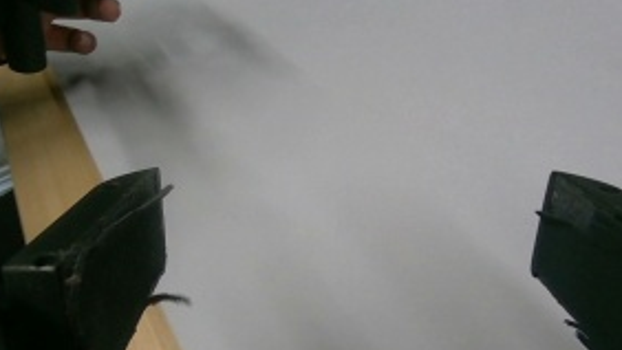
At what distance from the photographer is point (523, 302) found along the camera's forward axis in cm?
20.2

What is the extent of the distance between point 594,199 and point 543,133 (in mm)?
202

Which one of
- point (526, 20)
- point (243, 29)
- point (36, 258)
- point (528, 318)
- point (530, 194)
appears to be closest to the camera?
point (36, 258)

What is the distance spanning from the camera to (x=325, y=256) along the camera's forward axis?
0.230m

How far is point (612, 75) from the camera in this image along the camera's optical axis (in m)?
0.288

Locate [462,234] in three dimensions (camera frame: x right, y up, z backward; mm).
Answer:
(71, -28, -228)

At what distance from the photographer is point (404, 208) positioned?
243 millimetres

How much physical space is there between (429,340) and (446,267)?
3.6 cm

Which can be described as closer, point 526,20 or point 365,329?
point 365,329

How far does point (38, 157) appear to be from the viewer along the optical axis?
32.6cm

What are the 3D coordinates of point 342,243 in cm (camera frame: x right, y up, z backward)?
(1.5, -3.3, -23.4)

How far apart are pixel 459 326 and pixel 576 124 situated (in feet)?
0.462

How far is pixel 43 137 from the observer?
340 millimetres

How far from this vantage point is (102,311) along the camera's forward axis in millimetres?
69

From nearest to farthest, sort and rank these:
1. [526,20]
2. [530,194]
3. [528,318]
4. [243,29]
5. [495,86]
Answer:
[528,318] < [530,194] < [495,86] < [526,20] < [243,29]

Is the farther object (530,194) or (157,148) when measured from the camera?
(157,148)

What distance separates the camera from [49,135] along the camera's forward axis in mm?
340

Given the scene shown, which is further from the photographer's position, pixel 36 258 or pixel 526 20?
pixel 526 20

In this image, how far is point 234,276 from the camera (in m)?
0.229

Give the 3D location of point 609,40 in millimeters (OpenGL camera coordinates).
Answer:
(192, 87, -311)

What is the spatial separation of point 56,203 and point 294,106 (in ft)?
0.526

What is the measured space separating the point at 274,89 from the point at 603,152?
19.6 centimetres

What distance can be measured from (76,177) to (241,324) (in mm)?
165
